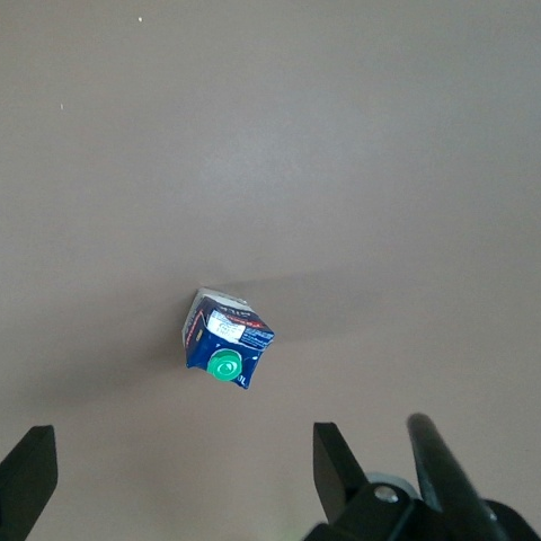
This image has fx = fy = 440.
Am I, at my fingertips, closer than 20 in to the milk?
Yes.
